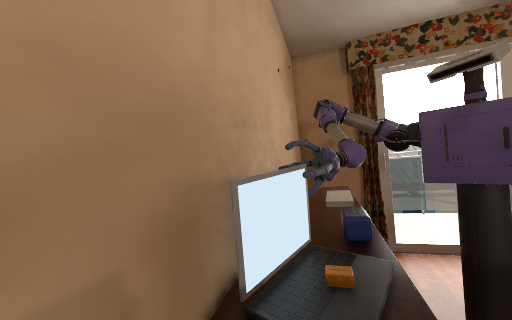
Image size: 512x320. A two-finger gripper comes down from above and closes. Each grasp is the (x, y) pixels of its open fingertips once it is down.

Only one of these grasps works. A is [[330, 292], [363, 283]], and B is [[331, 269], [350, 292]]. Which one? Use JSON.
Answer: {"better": "B", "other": "slips"}

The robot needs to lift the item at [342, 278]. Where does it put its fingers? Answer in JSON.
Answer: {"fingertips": [[323, 283], [358, 284]]}

